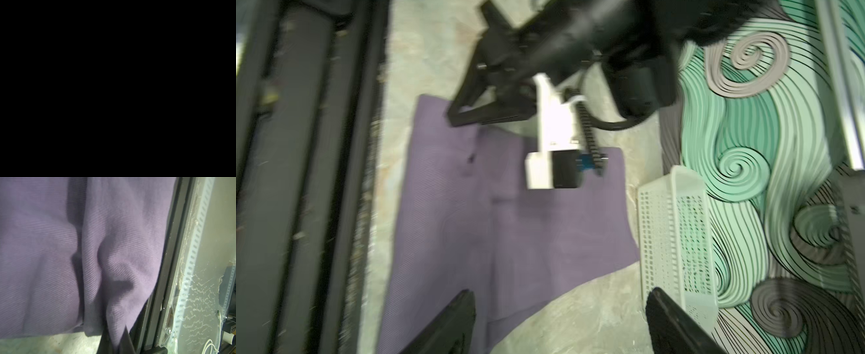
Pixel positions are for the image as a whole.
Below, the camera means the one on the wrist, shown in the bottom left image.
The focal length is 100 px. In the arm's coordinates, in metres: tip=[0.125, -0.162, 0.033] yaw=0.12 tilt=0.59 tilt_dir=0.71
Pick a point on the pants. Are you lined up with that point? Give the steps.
Pants: at (35, 254)
Spot straight below the gripper: (103, 309)
Offset right in the image ≈ -0.056 m
Offset up in the image ≈ 0.062 m
Image right, in the arm's axes = (cos(yaw), sin(yaw)) = (cos(0.12), sin(0.12)) = (0.993, 0.120)
Image up, in the arm's axes = (-sin(yaw), cos(yaw)) = (-0.120, 0.993)
Move = offset right * image right + offset up * image up = -0.056 * (0.993, 0.120) + 0.062 * (-0.120, 0.993) = (-0.063, 0.055) m
New position = tip + move = (0.125, -0.162) + (-0.063, 0.055) = (0.062, -0.107) m
Length of the move = sqrt((-0.063)^2 + 0.055^2) = 0.084 m
Lined up (within 0.02 m)? 0.084 >= 0.02, so no
